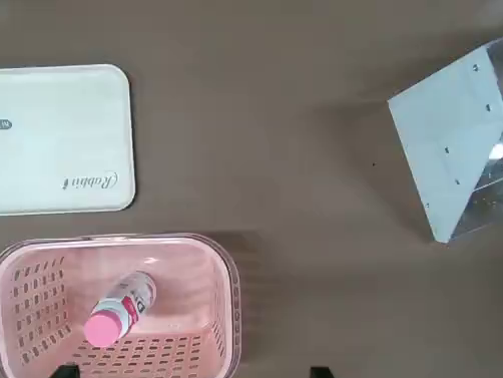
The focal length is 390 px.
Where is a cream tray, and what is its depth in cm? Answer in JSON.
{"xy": [31, 138], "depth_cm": 60.3}
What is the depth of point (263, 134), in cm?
60.5
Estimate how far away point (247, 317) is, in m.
0.64
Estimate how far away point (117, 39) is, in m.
0.59
